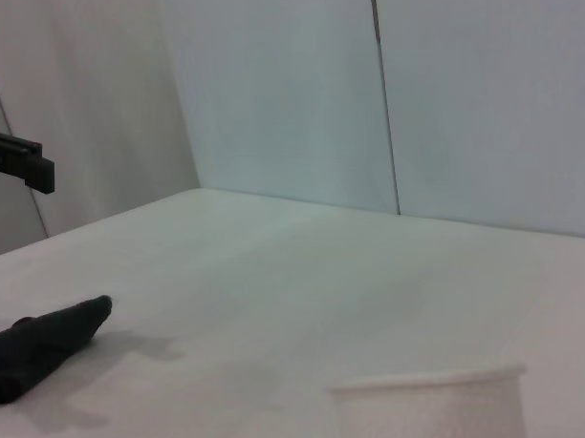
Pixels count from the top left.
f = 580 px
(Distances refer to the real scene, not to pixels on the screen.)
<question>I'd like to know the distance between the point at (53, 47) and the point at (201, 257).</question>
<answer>107.1 centimeters.</answer>
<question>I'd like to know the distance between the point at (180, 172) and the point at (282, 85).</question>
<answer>59.7 centimeters.</answer>
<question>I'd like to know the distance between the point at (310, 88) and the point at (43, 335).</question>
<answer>37.2 centimeters.</answer>
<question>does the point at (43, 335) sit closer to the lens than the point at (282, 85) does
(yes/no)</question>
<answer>Yes.</answer>
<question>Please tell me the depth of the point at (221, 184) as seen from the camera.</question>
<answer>83.1 centimeters.</answer>
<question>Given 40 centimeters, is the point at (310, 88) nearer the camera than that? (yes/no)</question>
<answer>No.</answer>
